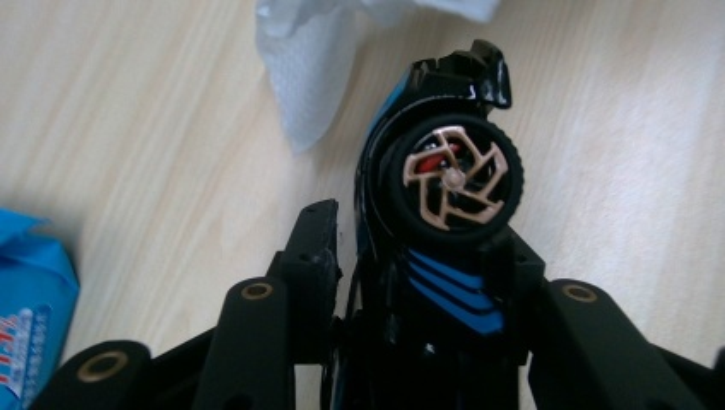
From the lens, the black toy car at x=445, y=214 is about 77 mm away.
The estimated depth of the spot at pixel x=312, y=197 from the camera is 142 mm.
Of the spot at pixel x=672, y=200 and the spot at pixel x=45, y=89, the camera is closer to the spot at pixel x=672, y=200.
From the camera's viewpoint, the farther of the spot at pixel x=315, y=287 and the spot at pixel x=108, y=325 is the spot at pixel x=108, y=325.
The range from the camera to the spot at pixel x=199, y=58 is 167 mm.
